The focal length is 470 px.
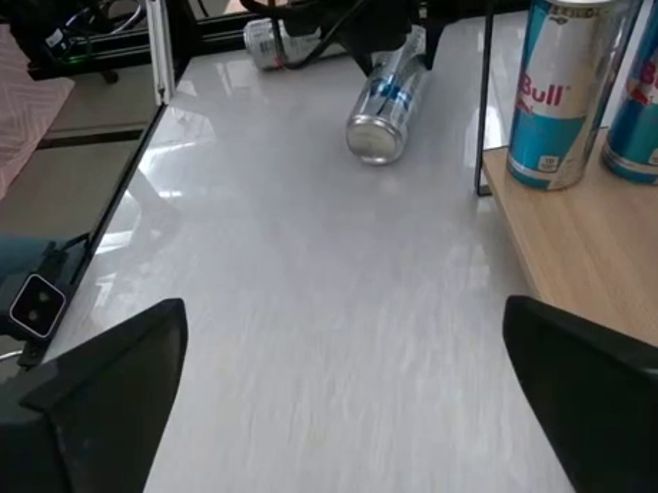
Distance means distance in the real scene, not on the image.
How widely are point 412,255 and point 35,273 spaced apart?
0.314 metres

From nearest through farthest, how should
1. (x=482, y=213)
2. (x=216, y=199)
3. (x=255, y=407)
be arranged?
1. (x=255, y=407)
2. (x=482, y=213)
3. (x=216, y=199)

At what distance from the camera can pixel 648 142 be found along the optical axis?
298 millimetres

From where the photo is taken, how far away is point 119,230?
46.3 centimetres

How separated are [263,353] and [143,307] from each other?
0.408ft

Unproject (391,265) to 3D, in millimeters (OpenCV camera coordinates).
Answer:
(49, 15, 378)

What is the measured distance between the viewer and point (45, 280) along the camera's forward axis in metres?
0.382

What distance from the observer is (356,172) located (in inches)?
17.75

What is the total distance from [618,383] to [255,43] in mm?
568

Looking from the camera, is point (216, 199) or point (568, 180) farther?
point (216, 199)

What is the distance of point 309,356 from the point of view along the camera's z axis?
1.120 ft

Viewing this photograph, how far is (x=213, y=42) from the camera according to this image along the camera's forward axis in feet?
2.093

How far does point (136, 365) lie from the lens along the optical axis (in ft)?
0.257

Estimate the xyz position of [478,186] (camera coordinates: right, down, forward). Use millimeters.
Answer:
(125, -50, 398)

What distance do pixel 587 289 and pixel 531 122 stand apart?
10.8 cm

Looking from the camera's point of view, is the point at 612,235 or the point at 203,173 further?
the point at 203,173

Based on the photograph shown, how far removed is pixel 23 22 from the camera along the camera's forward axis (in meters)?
0.626

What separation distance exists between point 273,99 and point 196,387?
0.353 m

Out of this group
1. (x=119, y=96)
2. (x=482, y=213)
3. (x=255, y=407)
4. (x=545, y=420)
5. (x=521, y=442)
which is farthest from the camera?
(x=119, y=96)

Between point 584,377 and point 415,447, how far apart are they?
0.753ft

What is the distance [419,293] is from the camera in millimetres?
358

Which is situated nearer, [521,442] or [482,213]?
[521,442]

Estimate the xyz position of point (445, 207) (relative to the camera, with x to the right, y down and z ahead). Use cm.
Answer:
(9.9, -3.3, 40.4)
